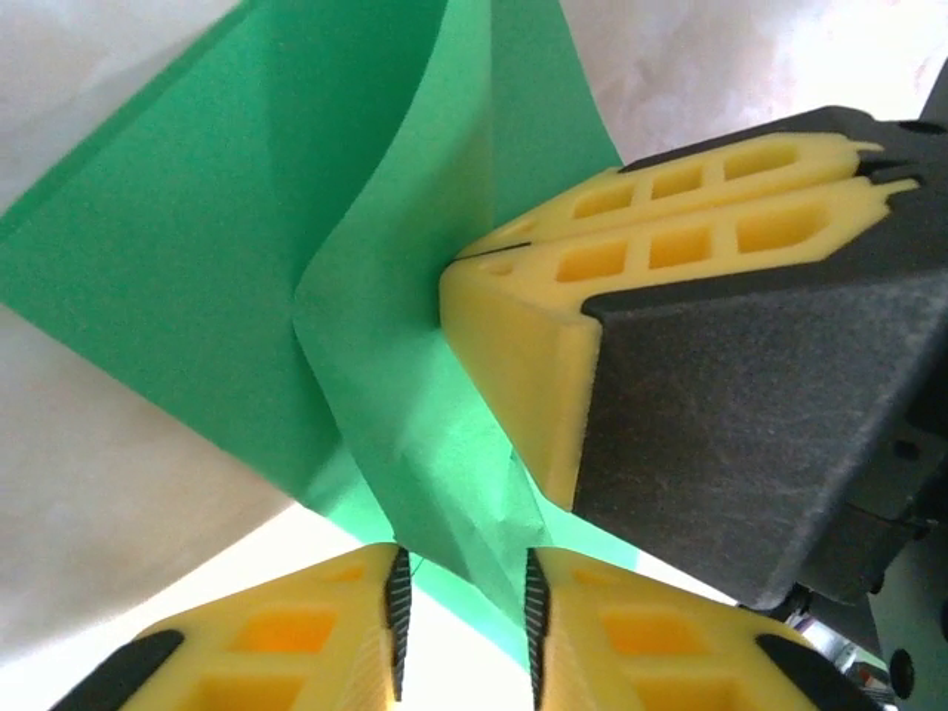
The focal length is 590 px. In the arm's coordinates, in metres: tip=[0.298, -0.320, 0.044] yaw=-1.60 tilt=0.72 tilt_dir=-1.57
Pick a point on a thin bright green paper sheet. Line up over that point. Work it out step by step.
Thin bright green paper sheet: at (242, 245)
Going straight down, the gripper lands at: (385, 501)
Error right in the picture ≈ -0.019 m
Error up in the picture ≈ 0.051 m
Picture right, in the arm's axes = (cos(yaw), sin(yaw)) = (cos(-1.60), sin(-1.60)) = (-0.029, -1.000)
Picture up, in the arm's axes = (-sin(yaw), cos(yaw)) = (1.000, -0.029)
Move = error right × picture right + error up × picture up = -0.019 × (-0.029, -1.000) + 0.051 × (1.000, -0.029) = (0.052, 0.018) m
Goal = tip + move = (0.298, -0.320) + (0.052, 0.018) = (0.350, -0.302) m
Distance to move = √(0.052² + 0.018²) = 0.055 m
Lined up to begin with (within 0.02 m)? 0.055 ≥ 0.02, so no
